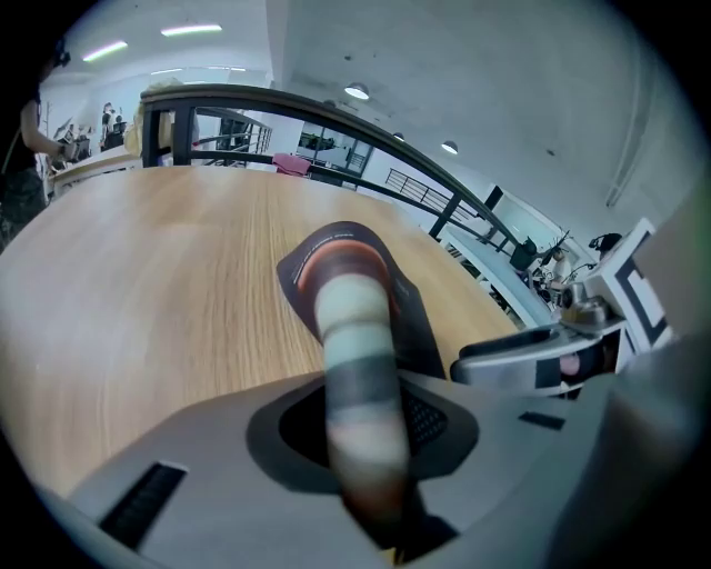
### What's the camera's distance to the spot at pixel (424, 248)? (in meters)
0.400

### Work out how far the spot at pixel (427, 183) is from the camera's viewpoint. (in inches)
206.5

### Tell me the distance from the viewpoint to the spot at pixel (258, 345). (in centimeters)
10.6

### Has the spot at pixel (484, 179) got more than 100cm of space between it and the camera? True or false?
True.

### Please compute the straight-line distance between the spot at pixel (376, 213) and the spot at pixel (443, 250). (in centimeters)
23.3

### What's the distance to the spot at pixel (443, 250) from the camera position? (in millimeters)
471

